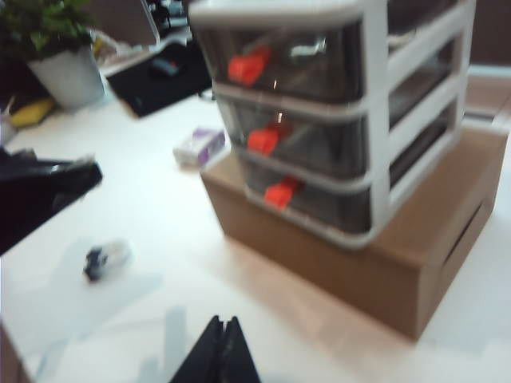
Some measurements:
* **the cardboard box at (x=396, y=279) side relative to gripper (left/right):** right
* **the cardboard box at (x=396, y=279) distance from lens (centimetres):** 27
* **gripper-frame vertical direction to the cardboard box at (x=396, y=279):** down
